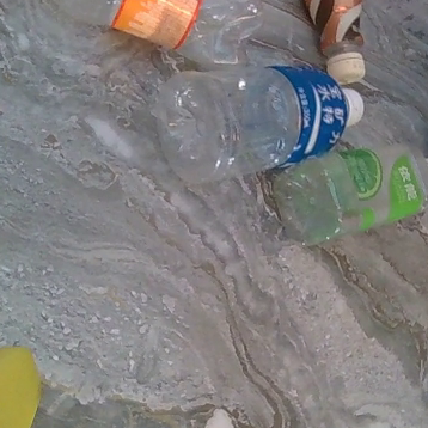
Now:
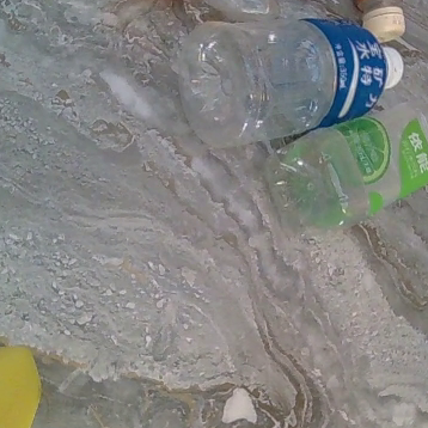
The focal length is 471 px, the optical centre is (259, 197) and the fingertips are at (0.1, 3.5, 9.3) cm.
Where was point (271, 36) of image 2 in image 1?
[241, 82]
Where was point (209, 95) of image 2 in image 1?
[186, 136]
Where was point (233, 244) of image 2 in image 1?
[211, 272]
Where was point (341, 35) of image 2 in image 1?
[304, 80]
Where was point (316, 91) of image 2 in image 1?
[282, 130]
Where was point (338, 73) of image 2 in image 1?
[302, 114]
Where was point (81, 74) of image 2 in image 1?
[68, 120]
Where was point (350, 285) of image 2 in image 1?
[323, 309]
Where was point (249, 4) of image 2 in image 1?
[219, 55]
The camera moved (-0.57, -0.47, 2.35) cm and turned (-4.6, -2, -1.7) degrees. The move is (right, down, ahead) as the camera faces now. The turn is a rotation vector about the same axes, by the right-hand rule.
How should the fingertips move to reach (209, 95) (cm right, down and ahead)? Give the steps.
Match in image 1: (186, 136)
Lens distortion: small
Corrected for the turn = (186, 136) rotated by (4.6, 2, 1.7) degrees = (204, 96)
Shift in x = 204 - 209 = -5 px, too small to triangulate
Depth ≈ 24.0 cm
Right of the camera = (x - centre x) · depth / focal length = (209 - 259) · 24.0 / 471 = -2.5 cm
Down from the camera = (y - centre y) · depth / focal length = (95 - 197) · 24.0 / 471 = -5.2 cm
Offset = (right, down, depth) - fingertips = (-2.5, -5.2, 24.0) - (0.1, 3.5, 9.3) = (-2.6, -8.7, 14.7) cm
Between the fingers? no
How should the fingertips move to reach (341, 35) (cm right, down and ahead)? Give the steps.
Match in image 1: (304, 80)
Lens distortion: small
Corrected for the turn = (304, 80) rotated by (4.6, 2, 1.7) degrees = (326, 40)
Shift in x = 326 - 341 = -15 px
Pixels from centre = 326 - 259 = 67 px
Depth = (focal length · move right - pixels from centre · move ahead) / shift = (471 · (-0.57) - 67 · 2.35) / (-15) = (-268.47 - 157.45) / (-15) = -425.92 / (-15) = 28.4 cm
Right of the camera = (x - centre x) · depth / focal length = (341 - 259) · 28.4 / 471 = 4.9 cm
Down from the camera = (y - centre y) · depth / focal length = (35 - 197) · 28.4 / 471 = -9.8 cm
Offset = (right, down, depth) - fingertips = (4.9, -9.8, 28.4) - (0.1, 3.5, 9.3) = (4.8, -13.3, 19.1) cm
Between the fingers? no
